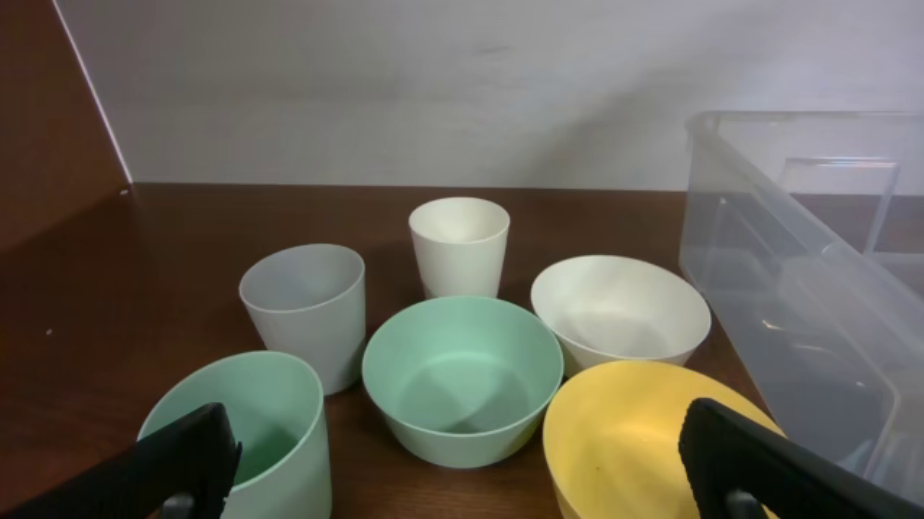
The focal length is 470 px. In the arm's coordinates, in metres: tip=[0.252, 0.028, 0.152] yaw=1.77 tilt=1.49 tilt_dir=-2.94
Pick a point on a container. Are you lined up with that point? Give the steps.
Container: at (803, 242)
Where the gripper would land if lowered vertically: below the image
Error right in the image ≈ 0.168 m
Error up in the image ≈ 0.139 m
Image right, in the arm's axes = (cos(yaw), sin(yaw)) = (cos(1.77), sin(1.77)) = (-0.198, 0.980)
Image up, in the arm's axes = (-sin(yaw), cos(yaw)) = (-0.980, -0.198)
Move = error right × image right + error up × image up = 0.168 × (-0.198, 0.980) + 0.139 × (-0.980, -0.198) = (-0.169, 0.137) m
Target = tip + move = (0.252, 0.028) + (-0.169, 0.137) = (0.083, 0.165) m
Length of the move = √((-0.169)² + 0.137²) = 0.218 m
Lined up (within 0.02 m)? 0.218 ≥ 0.02, so no
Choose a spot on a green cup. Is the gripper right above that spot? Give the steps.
Green cup: at (464, 366)
Where the gripper would land if lowered vertically: below the image
Error right in the image ≈ -0.003 m
Error up in the image ≈ 0.180 m
Image right, in the arm's axes = (cos(yaw), sin(yaw)) = (cos(1.77), sin(1.77)) = (-0.198, 0.980)
Image up, in the arm's axes = (-sin(yaw), cos(yaw)) = (-0.980, -0.198)
Move = error right × image right + error up × image up = -0.003 × (-0.198, 0.980) + 0.180 × (-0.980, -0.198) = (-0.176, -0.039) m
Target = tip + move = (0.252, 0.028) + (-0.176, -0.039) = (0.076, -0.011) m
Length of the move = √((-0.176)² + (-0.039)²) = 0.180 m
Lined up (within 0.02 m)? 0.180 ≥ 0.02, so no
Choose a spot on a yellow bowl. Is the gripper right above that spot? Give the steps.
Yellow bowl: at (617, 410)
Where the gripper would land if lowered vertically: below the image
Error right in the image ≈ 0.088 m
Error up in the image ≈ 0.128 m
Image right, in the arm's axes = (cos(yaw), sin(yaw)) = (cos(1.77), sin(1.77)) = (-0.198, 0.980)
Image up, in the arm's axes = (-sin(yaw), cos(yaw)) = (-0.980, -0.198)
Move = error right × image right + error up × image up = 0.088 × (-0.198, 0.980) + 0.128 × (-0.980, -0.198) = (-0.143, 0.061) m
Target = tip + move = (0.252, 0.028) + (-0.143, 0.061) = (0.109, 0.089) m
Length of the move = √((-0.143)² + 0.061²) = 0.155 m
Lined up (within 0.02 m)? 0.155 ≥ 0.02, so no
